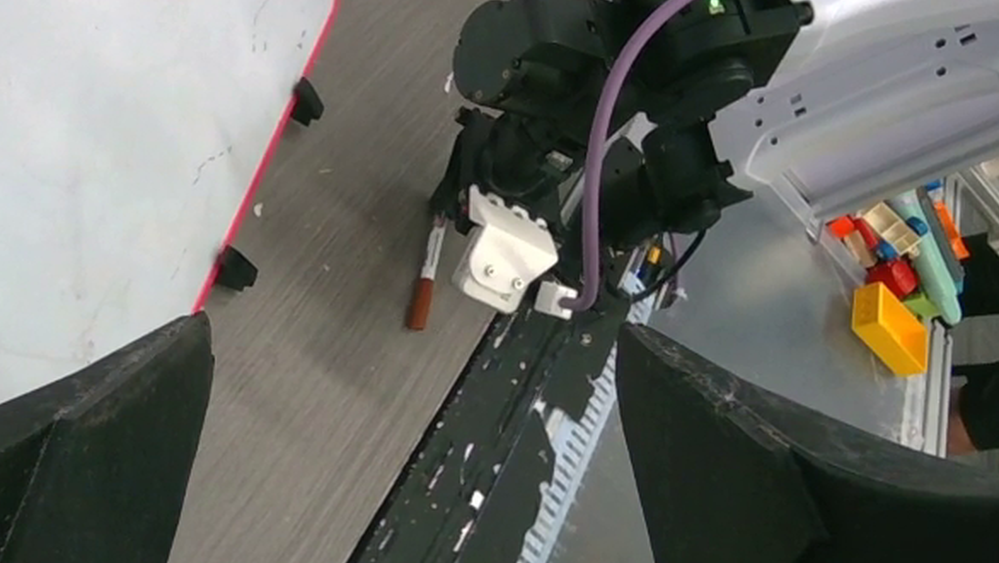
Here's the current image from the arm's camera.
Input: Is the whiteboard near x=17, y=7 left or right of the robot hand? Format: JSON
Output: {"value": "left"}
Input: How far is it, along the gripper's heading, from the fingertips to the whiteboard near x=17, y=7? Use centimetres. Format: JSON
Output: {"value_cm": 18.2}
